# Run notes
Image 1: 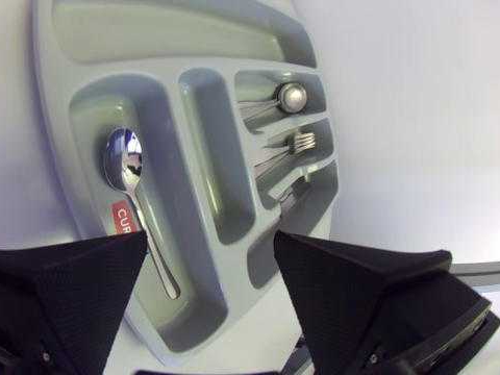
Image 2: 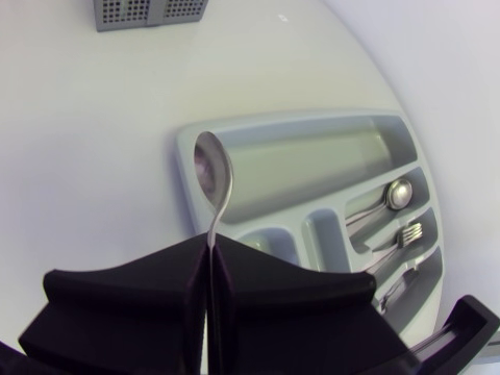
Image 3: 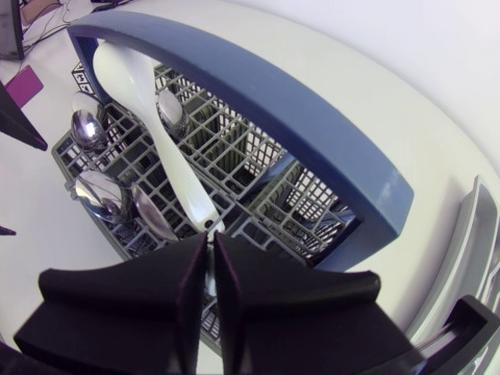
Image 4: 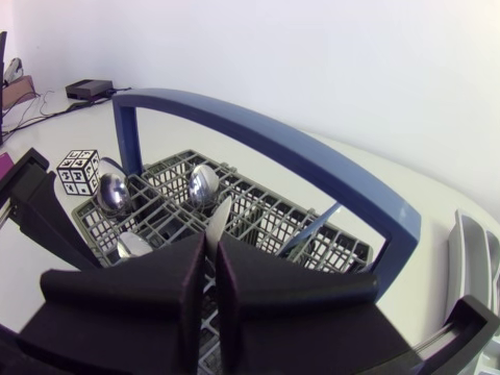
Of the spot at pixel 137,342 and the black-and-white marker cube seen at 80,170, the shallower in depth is the spot at pixel 137,342.
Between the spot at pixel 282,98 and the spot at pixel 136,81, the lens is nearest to the spot at pixel 282,98.
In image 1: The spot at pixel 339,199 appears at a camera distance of 70 cm.
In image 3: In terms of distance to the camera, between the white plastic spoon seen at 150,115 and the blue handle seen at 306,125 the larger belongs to the white plastic spoon.
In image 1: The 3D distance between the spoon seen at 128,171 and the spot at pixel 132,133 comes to 2 cm.
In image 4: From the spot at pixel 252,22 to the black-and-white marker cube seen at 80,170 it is 53 cm.
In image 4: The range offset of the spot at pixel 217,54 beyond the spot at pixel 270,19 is 11 cm.
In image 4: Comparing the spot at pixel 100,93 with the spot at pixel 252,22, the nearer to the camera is the spot at pixel 252,22.
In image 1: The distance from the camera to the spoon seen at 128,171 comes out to 13 cm.
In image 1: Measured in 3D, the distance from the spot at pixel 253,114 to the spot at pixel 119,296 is 23 cm.
